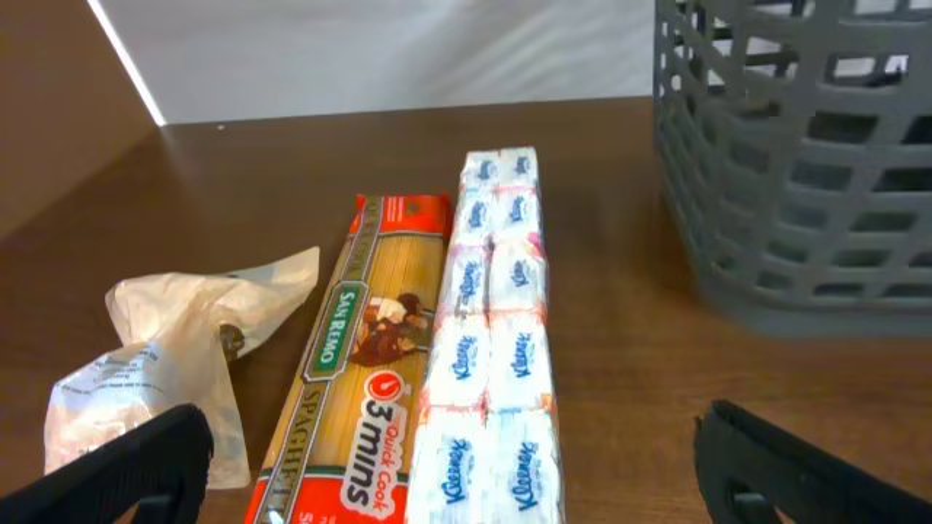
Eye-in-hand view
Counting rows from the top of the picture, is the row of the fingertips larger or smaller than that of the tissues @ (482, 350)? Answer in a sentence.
The row number is larger for the fingertips.
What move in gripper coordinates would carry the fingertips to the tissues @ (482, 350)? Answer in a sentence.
In the end effector's own frame, reaching the tissues @ (482, 350) takes a move of 0.7 cm to the right, 5.5 cm down and 10.2 cm forward.
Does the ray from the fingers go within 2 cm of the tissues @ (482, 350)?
nope
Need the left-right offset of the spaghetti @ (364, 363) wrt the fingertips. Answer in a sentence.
I need to move sideways to line up with the spaghetti @ (364, 363), and the move is 5.6 cm to the left.
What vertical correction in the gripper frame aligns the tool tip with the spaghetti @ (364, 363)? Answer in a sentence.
In gripper coordinates, the vertical correction needed to align with the spaghetti @ (364, 363) is 9.2 cm down.
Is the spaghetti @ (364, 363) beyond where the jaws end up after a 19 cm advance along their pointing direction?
nope
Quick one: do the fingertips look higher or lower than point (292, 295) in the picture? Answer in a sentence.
The fingertips are lower in the picture.
